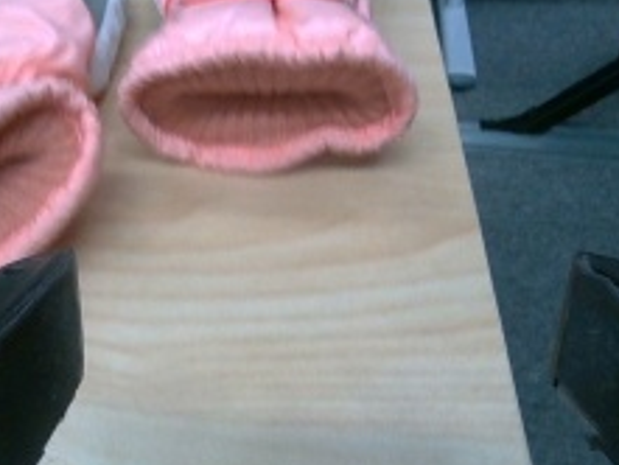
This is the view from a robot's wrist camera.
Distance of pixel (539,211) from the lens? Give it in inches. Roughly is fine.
The depth is 45 inches.
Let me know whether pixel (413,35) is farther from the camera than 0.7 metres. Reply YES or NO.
NO
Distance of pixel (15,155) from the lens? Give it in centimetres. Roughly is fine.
Approximately 17 centimetres.
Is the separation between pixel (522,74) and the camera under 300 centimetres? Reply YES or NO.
YES
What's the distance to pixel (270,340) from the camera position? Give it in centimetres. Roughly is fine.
Pixel (270,340) sits about 17 centimetres away.
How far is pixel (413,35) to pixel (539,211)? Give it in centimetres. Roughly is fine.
91 centimetres
